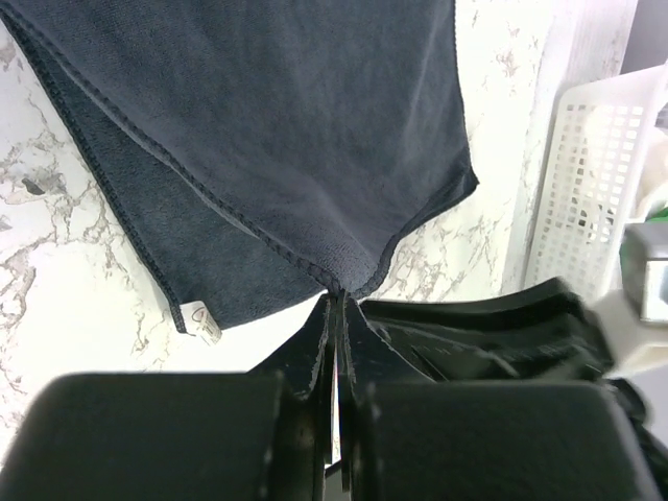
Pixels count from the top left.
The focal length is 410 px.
Let me know the depth of the small white label near [203, 325]. Roughly is fine.
about 0.24 m
depth from camera for pixel [565, 316]
Roughly is fine.
about 0.22 m
Tell me the distance between the camera and pixel [101, 119]. Roughly is fine.
about 0.20 m
What distance separates pixel [132, 74] from the camera? Roughly is fine.
about 0.20 m
I'd like the distance from the camera to pixel [24, 240]. Roughly is fine.
about 0.20 m
Measure how far pixel [132, 74] and the small white label near [203, 325] are from each other. Roughly is fine.
about 0.14 m
